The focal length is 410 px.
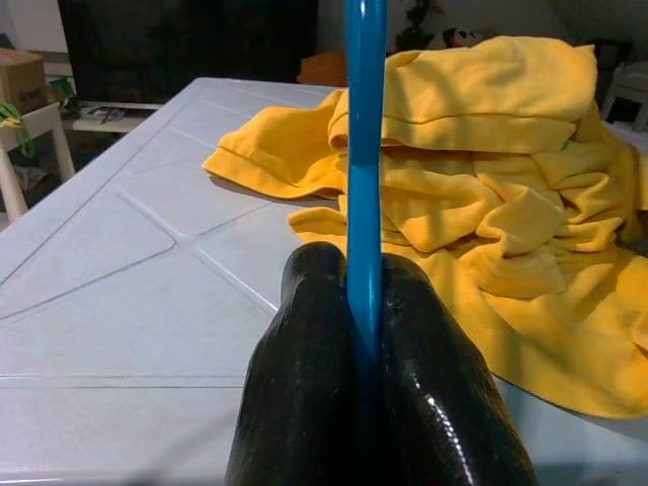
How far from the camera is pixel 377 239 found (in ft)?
0.265

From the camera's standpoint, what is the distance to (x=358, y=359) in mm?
69

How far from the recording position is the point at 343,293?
0.077 meters

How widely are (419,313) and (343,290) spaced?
0.052 ft

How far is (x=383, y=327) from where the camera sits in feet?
0.230

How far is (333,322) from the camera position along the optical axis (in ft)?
0.223

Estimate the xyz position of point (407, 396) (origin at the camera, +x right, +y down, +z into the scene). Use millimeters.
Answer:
(12, 22, 59)

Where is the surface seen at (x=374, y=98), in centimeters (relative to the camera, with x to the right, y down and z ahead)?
(1.0, -2.9, 8.3)

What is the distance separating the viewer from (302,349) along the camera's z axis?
0.062 meters

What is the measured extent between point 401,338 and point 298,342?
0.016 metres

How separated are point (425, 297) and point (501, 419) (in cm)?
2.2

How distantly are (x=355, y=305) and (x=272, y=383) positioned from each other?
22 millimetres

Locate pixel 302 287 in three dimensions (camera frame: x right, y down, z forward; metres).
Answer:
(-0.005, 0.008, 0.077)

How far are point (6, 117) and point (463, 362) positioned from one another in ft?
4.347

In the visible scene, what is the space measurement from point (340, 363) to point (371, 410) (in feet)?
0.037

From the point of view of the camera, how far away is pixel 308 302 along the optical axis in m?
0.072

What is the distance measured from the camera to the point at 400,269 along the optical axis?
79 millimetres

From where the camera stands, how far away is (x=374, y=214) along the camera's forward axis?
8.2cm
